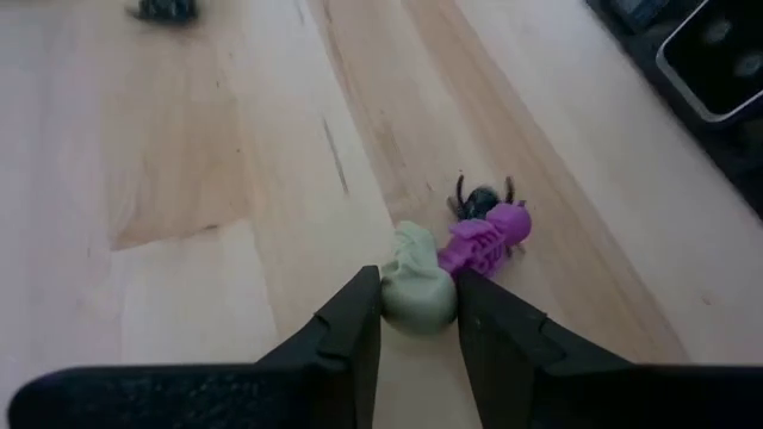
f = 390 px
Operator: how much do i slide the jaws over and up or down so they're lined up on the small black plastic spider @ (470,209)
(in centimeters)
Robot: Right by 1.9 centimetres and up by 1.3 centimetres
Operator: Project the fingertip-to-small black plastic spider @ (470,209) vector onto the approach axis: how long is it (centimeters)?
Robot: Around 3.0 centimetres
